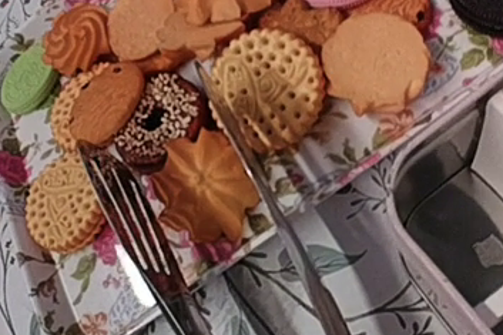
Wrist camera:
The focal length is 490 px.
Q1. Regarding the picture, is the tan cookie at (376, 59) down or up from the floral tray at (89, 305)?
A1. up

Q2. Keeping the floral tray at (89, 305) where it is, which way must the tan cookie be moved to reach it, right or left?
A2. left

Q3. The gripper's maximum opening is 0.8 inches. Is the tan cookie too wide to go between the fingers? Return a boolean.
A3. true

